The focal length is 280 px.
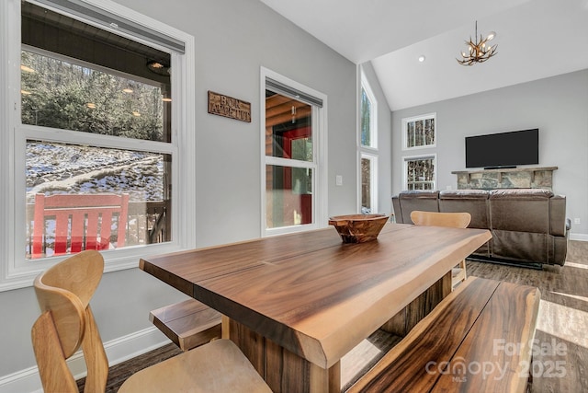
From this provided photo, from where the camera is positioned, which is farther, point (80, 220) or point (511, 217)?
point (511, 217)

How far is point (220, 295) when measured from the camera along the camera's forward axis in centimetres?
63

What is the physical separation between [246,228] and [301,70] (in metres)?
1.75

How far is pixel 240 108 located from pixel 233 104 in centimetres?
7

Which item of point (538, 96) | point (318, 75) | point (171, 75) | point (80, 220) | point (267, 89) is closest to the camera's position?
point (80, 220)

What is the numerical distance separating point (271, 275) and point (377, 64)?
281 inches

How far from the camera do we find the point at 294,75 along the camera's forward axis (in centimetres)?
284

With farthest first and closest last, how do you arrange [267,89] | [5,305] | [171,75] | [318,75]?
[318,75]
[267,89]
[171,75]
[5,305]

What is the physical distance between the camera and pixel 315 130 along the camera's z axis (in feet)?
10.7

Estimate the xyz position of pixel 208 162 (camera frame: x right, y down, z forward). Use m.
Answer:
(-0.64, -0.25, 2.09)

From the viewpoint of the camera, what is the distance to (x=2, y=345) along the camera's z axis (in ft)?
4.37

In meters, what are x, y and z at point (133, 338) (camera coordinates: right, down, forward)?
(-0.99, 0.87, 1.72)

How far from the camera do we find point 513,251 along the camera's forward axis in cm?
344

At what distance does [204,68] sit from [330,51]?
1.80 meters

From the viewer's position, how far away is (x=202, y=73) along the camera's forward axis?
206 centimetres

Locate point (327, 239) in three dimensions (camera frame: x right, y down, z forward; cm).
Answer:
(16, 21, 137)

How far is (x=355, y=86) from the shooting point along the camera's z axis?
3.72 meters

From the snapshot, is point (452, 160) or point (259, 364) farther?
point (452, 160)

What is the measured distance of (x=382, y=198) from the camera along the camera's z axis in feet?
24.0

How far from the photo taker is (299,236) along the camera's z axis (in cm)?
149

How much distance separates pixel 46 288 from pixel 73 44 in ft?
5.60

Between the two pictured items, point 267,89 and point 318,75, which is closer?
point 267,89

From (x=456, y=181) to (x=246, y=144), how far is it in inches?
245
